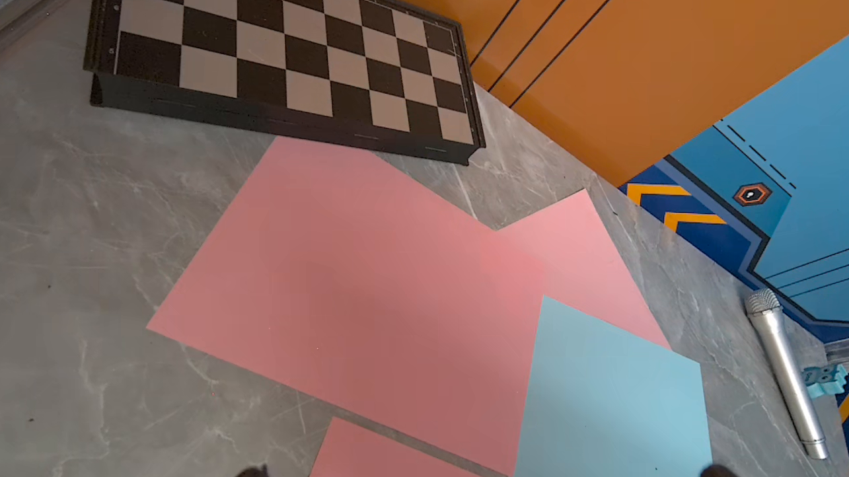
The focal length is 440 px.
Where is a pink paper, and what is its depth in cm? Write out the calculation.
Location: (345, 286)
Edge pixels: (217, 224), (532, 352)
Span in pixels = sqrt((532 - 217)^2 + (352 - 224)^2) = 340 px
True span ≈ 29.3 cm
Distance = focal length * true span / span in pixels = 440 * 29.3 / 340 = 37.9 cm
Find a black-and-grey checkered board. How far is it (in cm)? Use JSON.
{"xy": [230, 27], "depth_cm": 35.0}
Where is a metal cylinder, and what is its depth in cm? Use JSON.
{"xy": [763, 308], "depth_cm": 68.1}
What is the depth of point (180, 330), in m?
0.292
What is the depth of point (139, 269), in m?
0.292
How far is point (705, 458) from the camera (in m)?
0.530
